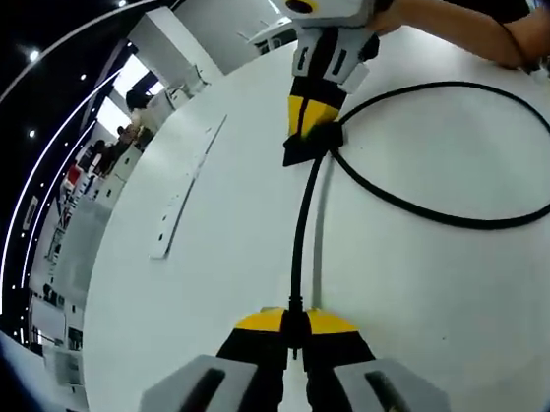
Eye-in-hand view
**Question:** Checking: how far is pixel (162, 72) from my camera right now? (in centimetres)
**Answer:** 317.3 cm, roughly.

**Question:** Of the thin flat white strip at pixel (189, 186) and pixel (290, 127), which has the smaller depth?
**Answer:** Pixel (290, 127), I think.

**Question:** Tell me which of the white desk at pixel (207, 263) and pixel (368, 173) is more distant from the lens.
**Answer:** The white desk at pixel (207, 263), I'd say.

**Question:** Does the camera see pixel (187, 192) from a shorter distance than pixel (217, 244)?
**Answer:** No

